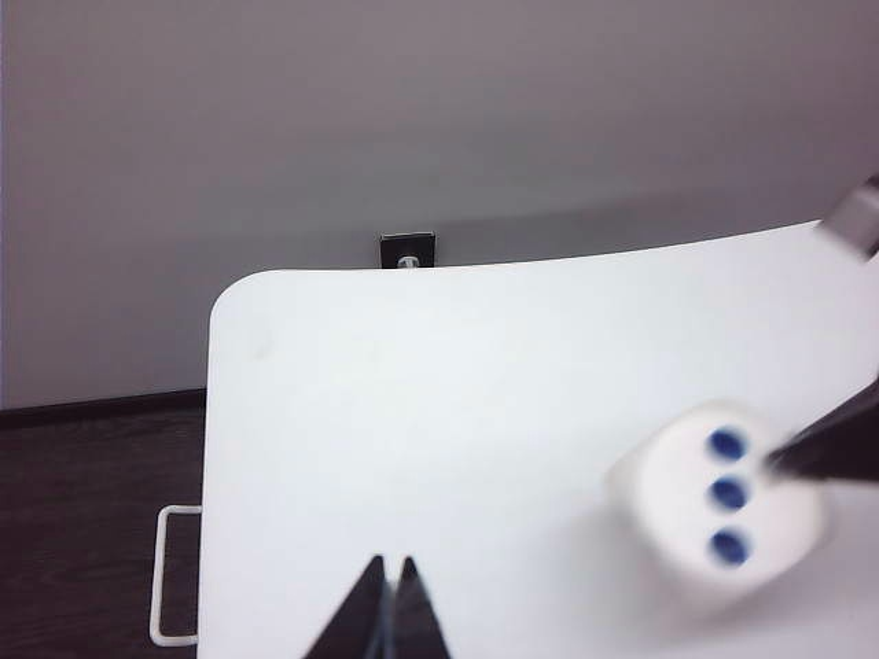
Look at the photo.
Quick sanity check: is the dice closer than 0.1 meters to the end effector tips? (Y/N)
N

